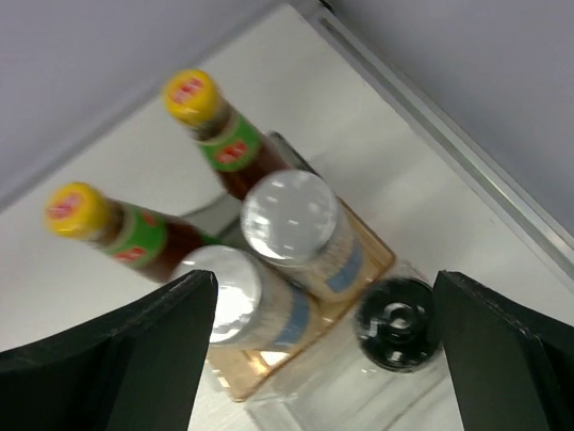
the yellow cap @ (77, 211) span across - 3 cm
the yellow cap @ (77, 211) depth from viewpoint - 23 cm
